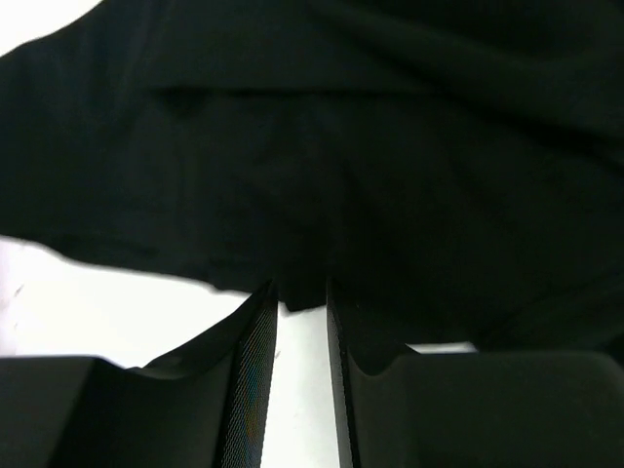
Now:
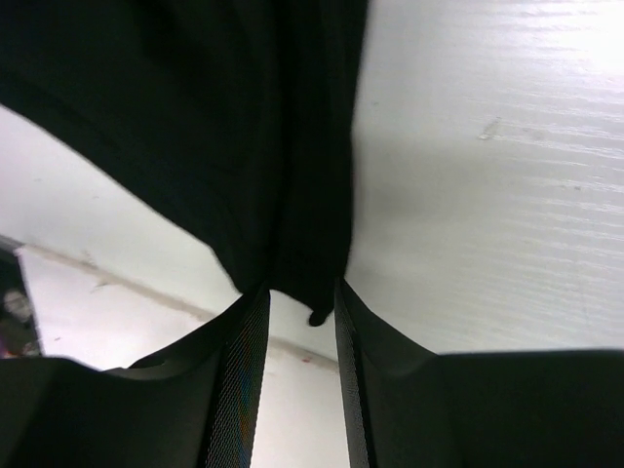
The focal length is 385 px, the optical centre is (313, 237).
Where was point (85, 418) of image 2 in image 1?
on the gripper
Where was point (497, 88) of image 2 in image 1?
out of view
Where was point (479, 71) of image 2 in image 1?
out of view
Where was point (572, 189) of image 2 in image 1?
out of view
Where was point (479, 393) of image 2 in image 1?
on the gripper
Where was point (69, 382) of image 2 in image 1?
on the gripper
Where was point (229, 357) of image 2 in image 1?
on the gripper
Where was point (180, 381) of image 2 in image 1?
on the gripper
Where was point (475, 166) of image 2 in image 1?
out of view
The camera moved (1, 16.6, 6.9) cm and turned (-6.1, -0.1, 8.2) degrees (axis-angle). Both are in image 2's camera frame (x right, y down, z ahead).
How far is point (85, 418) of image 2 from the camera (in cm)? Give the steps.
In image 1: it moves with the camera, so can't triangulate
Depth ≈ 3.5 cm
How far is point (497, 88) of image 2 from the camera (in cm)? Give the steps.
In image 1: out of view, so can't triangulate
Depth ≈ 12.6 cm
